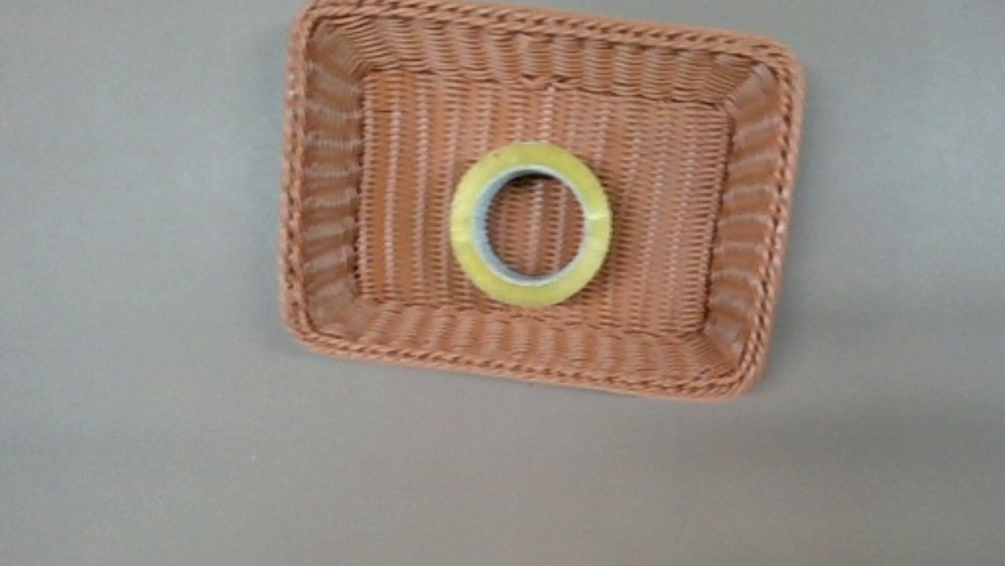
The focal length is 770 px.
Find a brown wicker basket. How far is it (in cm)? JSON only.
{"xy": [410, 85], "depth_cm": 56.4}
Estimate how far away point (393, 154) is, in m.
0.57
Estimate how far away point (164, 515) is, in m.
0.64
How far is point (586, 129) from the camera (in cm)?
56.6
